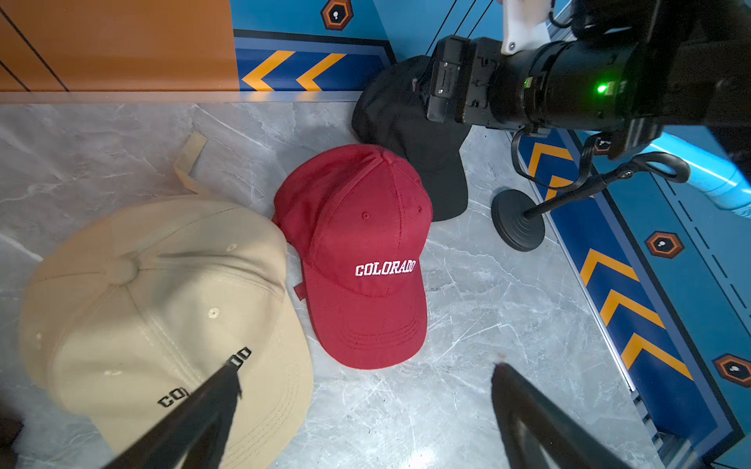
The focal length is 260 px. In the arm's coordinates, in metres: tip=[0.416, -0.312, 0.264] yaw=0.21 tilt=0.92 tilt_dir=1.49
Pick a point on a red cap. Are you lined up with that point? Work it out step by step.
Red cap: at (353, 217)
Going straight down, the gripper lands at: (296, 358)
Error right in the image ≈ 0.035 m
Error up in the image ≈ 0.125 m
Image right, in the arm's axes = (cos(yaw), sin(yaw)) = (cos(0.21), sin(0.21)) = (0.978, 0.208)
Image up, in the arm's axes = (-sin(yaw), cos(yaw)) = (-0.208, 0.978)
Move = error right · image right + error up · image up = 0.035 · (0.978, 0.208) + 0.125 · (-0.208, 0.978) = (0.008, 0.130) m
Target = tip + move = (0.416, -0.312) + (0.008, 0.130) = (0.424, -0.182) m
Length of the move = √(0.008² + 0.130²) = 0.130 m
Lined up (within 0.02 m)? 0.130 ≥ 0.02, so no
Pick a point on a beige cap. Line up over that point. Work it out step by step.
Beige cap: at (157, 297)
Going straight down, the gripper lands at: (296, 358)
Error right in the image ≈ -0.105 m
Error up in the image ≈ 0.039 m
Image right, in the arm's axes = (cos(yaw), sin(yaw)) = (cos(0.21), sin(0.21)) = (0.978, 0.208)
Image up, in the arm's axes = (-sin(yaw), cos(yaw)) = (-0.208, 0.978)
Move = error right · image right + error up · image up = -0.105 · (0.978, 0.208) + 0.039 · (-0.208, 0.978) = (-0.111, 0.016) m
Target = tip + move = (0.416, -0.312) + (-0.111, 0.016) = (0.305, -0.296) m
Length of the move = √((-0.111)² + 0.016²) = 0.112 m
Lined up already (within 0.02 m)? 0.112 ≥ 0.02, so no
